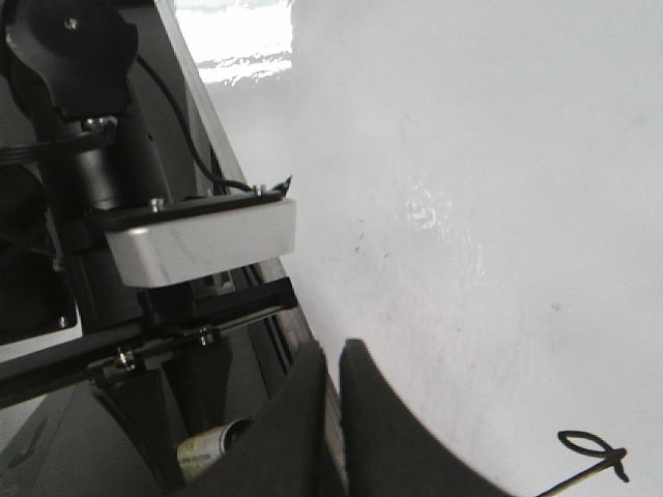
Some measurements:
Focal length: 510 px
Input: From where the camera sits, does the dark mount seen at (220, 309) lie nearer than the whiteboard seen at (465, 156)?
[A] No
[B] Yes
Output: B
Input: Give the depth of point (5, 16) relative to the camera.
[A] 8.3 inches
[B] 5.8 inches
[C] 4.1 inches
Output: A
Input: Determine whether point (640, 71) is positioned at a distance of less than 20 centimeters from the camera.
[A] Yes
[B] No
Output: B
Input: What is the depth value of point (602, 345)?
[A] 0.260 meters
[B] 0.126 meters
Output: A
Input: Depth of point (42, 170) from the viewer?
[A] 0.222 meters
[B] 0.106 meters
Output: A
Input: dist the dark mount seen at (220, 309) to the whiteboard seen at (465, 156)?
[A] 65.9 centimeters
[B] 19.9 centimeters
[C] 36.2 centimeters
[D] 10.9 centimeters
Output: B
